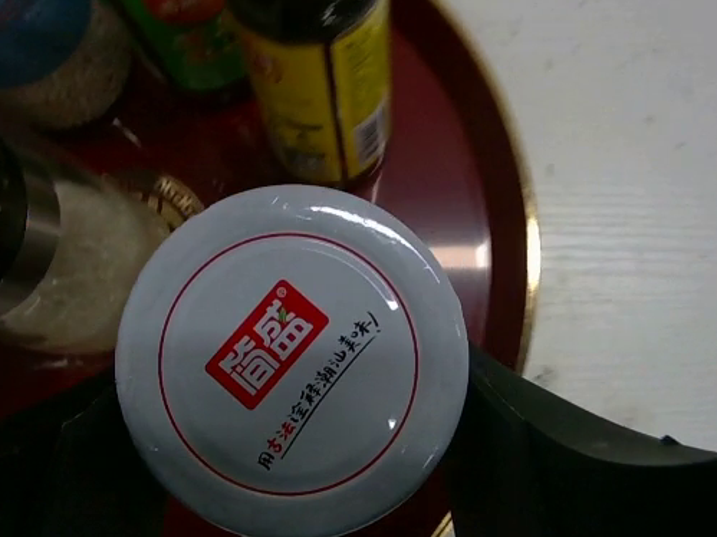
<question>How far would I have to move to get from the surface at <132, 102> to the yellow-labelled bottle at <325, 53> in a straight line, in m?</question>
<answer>Roughly 0.127 m.</answer>
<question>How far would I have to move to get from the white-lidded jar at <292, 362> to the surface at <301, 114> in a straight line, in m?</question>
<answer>Roughly 0.093 m.</answer>
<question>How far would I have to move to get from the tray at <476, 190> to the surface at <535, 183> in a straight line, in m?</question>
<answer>Roughly 0.027 m.</answer>
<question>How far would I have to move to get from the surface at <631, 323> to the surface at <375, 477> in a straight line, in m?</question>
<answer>Roughly 0.160 m.</answer>
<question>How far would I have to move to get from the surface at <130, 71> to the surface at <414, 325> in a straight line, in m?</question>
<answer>Roughly 0.191 m.</answer>
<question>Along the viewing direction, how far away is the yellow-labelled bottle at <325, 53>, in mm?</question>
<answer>137 mm or so.</answer>
